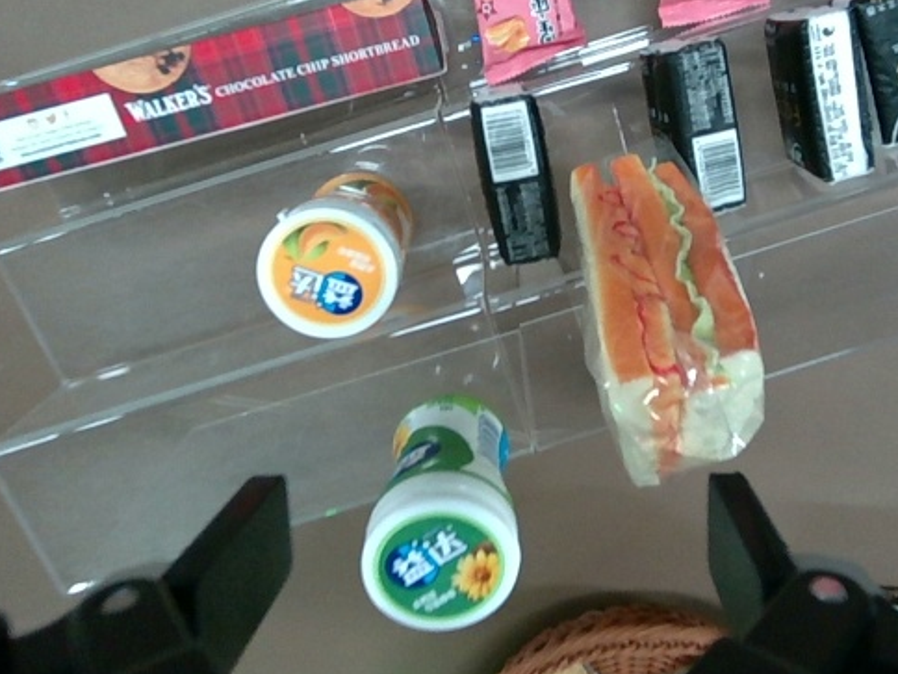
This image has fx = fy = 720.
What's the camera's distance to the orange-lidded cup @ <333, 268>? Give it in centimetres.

28.0 centimetres.

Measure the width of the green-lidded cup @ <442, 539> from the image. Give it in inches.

2.0 inches.

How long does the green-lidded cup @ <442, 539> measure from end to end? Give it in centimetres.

9.1 centimetres.

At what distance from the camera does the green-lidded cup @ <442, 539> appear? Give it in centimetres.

24.5 centimetres.

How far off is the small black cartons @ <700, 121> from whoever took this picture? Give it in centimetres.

30.6 centimetres.

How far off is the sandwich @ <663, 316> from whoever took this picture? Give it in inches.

9.0 inches.

